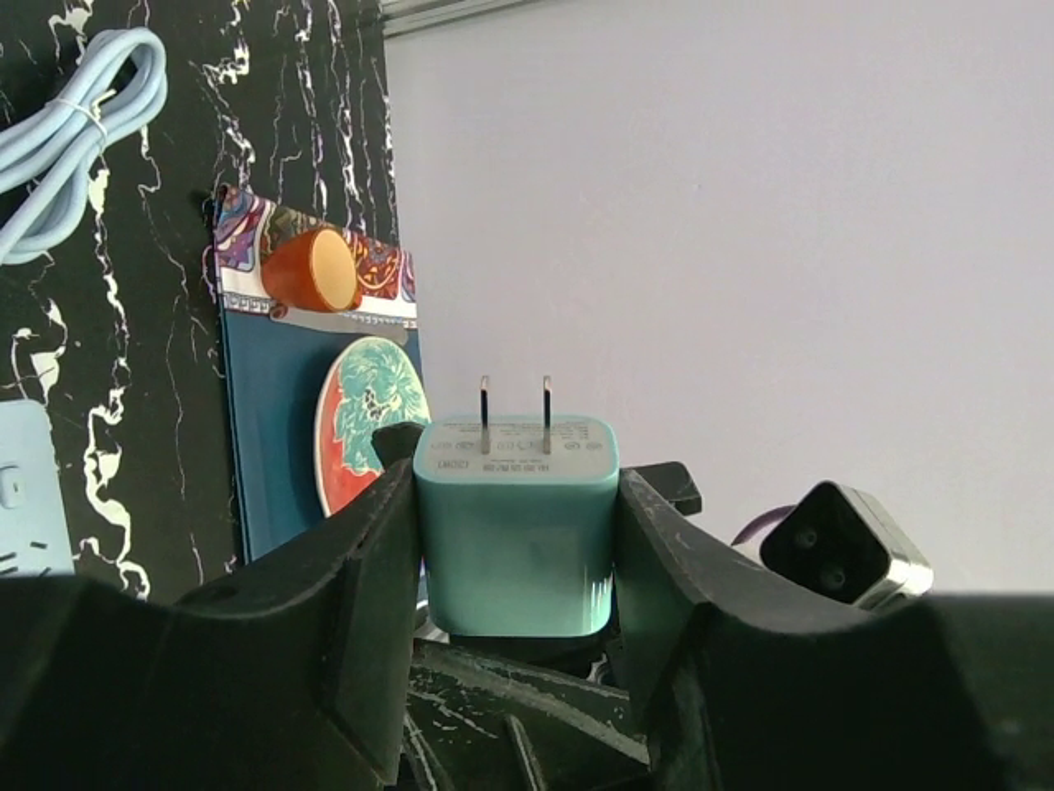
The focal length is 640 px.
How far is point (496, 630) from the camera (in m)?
0.140
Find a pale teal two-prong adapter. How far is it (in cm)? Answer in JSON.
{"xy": [517, 490], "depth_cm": 12.2}
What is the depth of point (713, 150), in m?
0.703
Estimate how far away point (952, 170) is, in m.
0.649
